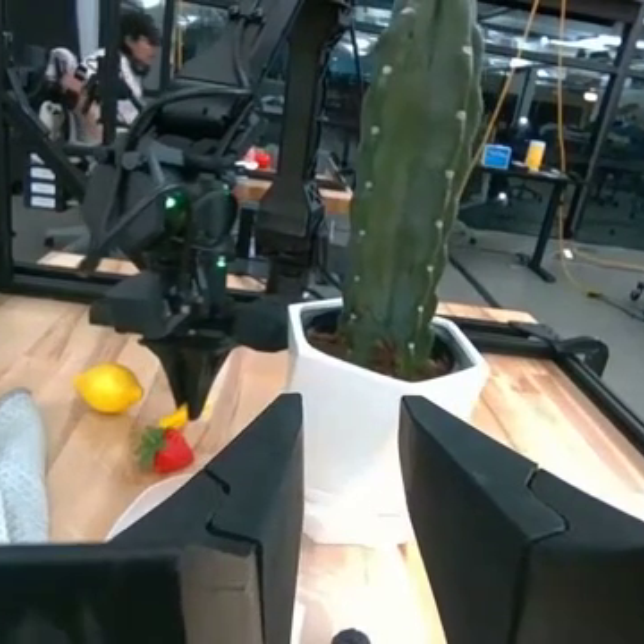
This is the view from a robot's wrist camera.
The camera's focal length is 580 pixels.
If someone wrongly assumed the lemon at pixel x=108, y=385 and the green cactus were equally far from the camera, would they overestimate or underestimate how big the lemon is compared with the green cactus? Answer: underestimate
Sideways bump of the green cactus with the gripper: trailing edge is left or right, camera view? Answer: left
Would cropping away the right half of this picture keep the green cactus in view? Answer: no
Suppose I mirror this picture across its horizontal axis. Would the lemon then appear on the left or right? Answer: left
